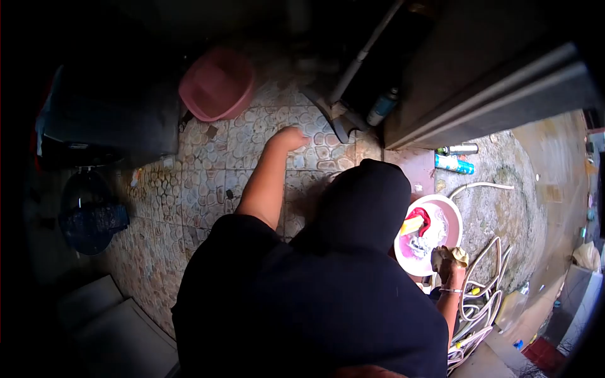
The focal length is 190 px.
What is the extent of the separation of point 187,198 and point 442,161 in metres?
1.29

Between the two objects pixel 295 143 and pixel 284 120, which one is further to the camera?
pixel 284 120

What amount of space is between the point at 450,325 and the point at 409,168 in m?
0.66

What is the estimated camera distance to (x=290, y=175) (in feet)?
2.70

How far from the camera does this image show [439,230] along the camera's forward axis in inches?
29.72

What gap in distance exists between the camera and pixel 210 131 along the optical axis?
81.2cm

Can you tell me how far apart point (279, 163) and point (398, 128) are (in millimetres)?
471

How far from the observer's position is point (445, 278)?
1.367ft

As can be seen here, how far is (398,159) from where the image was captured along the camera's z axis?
31.19 inches

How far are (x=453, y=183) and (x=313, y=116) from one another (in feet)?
2.61

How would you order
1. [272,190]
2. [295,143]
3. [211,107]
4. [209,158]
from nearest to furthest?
[272,190] → [295,143] → [211,107] → [209,158]

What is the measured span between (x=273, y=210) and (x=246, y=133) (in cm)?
61.2

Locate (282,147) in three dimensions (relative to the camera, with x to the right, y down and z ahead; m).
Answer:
(-0.077, -0.102, 0.406)

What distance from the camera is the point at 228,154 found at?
82.2 centimetres

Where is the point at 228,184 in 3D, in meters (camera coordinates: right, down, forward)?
(-0.414, -0.050, 0.830)

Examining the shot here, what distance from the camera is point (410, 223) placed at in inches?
27.93

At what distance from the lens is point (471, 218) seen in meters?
0.88

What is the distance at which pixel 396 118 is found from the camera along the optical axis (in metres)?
0.63

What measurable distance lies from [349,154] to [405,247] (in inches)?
18.75

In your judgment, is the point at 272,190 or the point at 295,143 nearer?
the point at 272,190

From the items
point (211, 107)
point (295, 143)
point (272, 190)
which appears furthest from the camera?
point (211, 107)

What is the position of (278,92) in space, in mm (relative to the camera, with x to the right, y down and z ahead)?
(-185, -482, 807)
